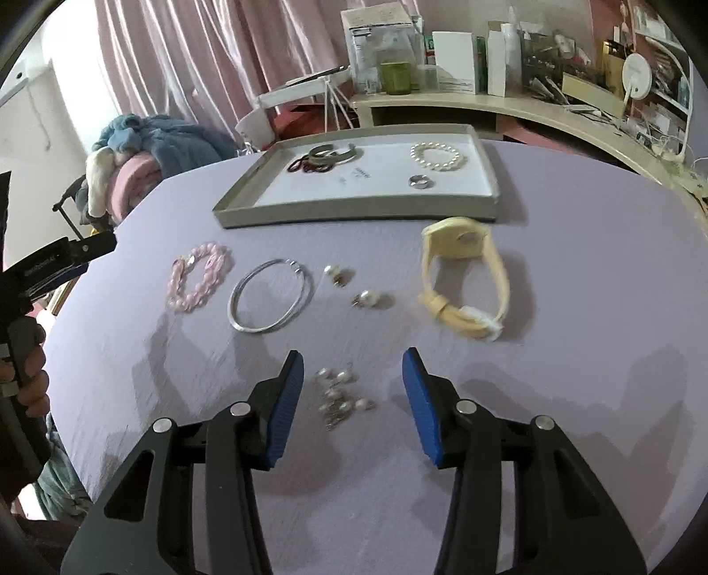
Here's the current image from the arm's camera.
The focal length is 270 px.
I want to know how far the yellow watch at (463, 283) is from the camera. Use millimetres. Leave out the unit. 181
Estimate, in the real 3D scene, the distance from the cluttered desk at (508, 102) to the yellow watch at (463, 283). Use millimetres. Leave out the unit. 646
closer to camera: the grey tray at (354, 211) or the cluttered desk at (508, 102)? grey tray
Looking at this photo, what's the depth of the metal cuff at (327, 157) in millimetres? Leave out the unit. 330
The grey tray at (354, 211) is how far from the metal cuff at (327, 157) in millimetres? Leave out the unit. 143
what is distance of the spot at (261, 90) to the camera
Use millimetres. Leave out the unit. 846
distance camera the spot at (296, 311)
Use millimetres. Leave out the unit. 196
depth from camera for the spot at (181, 295)
Use millimetres. Leave out the unit. 241
